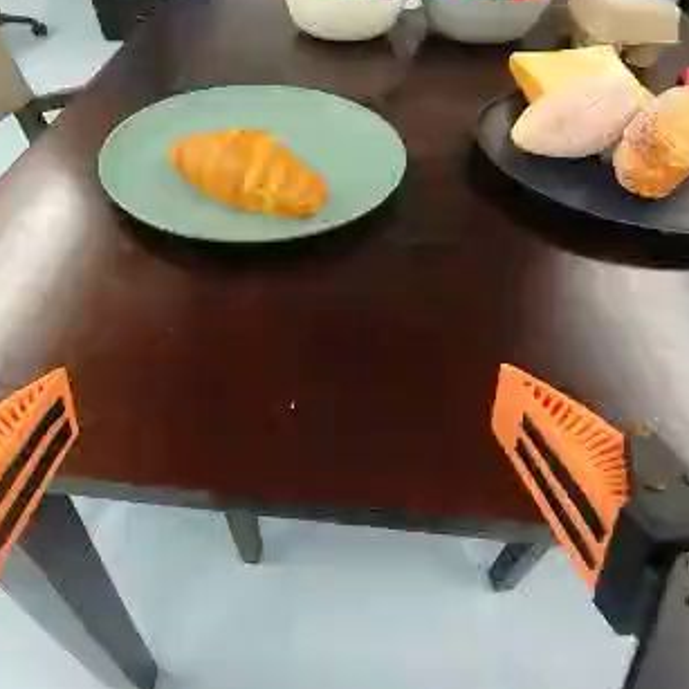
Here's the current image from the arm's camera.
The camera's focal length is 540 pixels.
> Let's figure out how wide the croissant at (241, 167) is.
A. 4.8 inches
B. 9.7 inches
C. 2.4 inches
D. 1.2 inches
C
